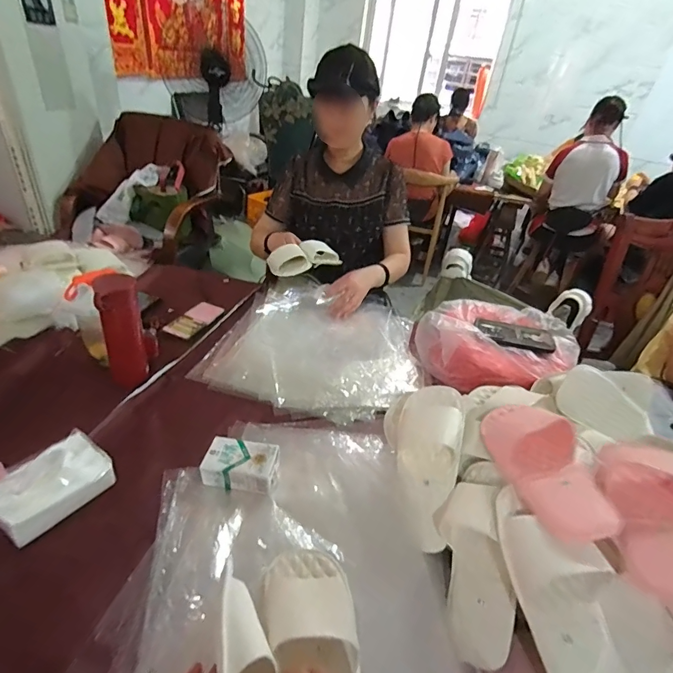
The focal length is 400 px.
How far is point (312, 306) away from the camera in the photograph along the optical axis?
103.2 cm

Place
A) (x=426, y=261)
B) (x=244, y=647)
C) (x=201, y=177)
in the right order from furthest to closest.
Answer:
(x=426, y=261)
(x=201, y=177)
(x=244, y=647)

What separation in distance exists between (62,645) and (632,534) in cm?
64.1

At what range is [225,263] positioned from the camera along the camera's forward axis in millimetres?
2056

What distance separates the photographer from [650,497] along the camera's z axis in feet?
1.545

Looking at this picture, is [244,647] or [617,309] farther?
[617,309]

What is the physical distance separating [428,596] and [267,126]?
258.5 centimetres

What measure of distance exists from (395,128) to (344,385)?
7.646ft

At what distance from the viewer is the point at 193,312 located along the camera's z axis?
0.974m

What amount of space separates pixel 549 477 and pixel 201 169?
1.728 m

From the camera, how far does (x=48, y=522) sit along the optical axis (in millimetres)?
521

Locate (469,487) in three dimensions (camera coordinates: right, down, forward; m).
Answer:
(0.184, 0.207, 0.553)

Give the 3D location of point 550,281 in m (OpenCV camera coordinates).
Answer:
(1.201, -0.308, 2.255)

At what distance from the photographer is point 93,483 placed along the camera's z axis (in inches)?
21.63

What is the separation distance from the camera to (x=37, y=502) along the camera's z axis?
0.506 m

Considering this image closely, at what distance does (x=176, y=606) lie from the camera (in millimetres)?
464

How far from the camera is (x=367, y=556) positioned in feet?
1.755

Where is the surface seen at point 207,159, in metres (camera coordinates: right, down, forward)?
(-0.550, -0.754, 1.705)

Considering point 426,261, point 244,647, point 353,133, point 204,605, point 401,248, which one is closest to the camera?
point 244,647

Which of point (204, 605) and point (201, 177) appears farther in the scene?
point (201, 177)

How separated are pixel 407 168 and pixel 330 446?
6.318 ft

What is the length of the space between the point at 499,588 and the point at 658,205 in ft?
7.357

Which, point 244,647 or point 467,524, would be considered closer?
point 244,647
